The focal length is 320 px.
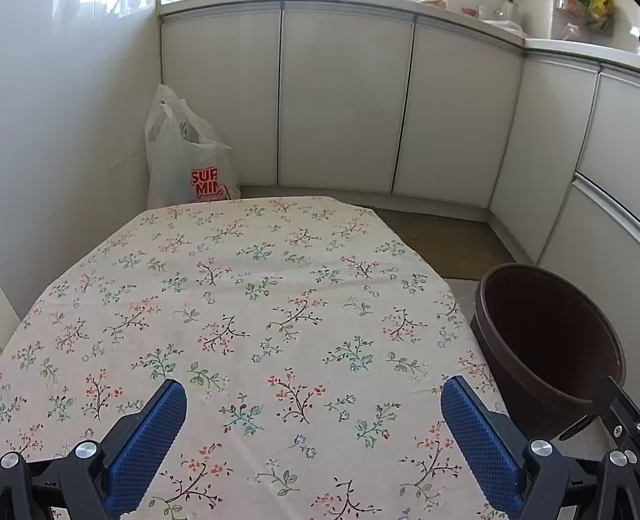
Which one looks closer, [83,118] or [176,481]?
[176,481]

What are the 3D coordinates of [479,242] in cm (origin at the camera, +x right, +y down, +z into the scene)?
(58.0, -7.5, 105.3)

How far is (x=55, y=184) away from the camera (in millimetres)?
485

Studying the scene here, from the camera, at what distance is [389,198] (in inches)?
44.54

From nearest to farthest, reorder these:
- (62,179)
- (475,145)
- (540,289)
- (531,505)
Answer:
(531,505)
(540,289)
(62,179)
(475,145)

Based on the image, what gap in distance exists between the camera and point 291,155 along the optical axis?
3.397 ft

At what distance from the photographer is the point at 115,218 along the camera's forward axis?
2.398ft

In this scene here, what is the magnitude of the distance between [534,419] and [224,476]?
331mm

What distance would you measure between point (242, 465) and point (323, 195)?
1003mm

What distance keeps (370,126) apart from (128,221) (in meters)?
0.800

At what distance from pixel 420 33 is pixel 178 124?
0.782 m

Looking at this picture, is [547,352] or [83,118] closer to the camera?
[547,352]

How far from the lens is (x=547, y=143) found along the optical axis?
2.389ft

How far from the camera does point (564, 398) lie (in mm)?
232

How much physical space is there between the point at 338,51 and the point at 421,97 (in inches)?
11.82

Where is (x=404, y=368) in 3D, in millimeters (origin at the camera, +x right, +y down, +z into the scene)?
(86, 109, 301)

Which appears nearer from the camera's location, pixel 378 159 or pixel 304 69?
pixel 304 69

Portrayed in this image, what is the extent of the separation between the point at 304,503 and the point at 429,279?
333 millimetres

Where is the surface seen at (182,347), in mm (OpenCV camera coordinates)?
(-145, 90, 304)

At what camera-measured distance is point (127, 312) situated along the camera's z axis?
1.110 ft

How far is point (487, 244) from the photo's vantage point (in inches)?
41.35

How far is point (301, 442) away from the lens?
0.232 m

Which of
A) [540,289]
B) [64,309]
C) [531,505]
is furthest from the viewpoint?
[540,289]
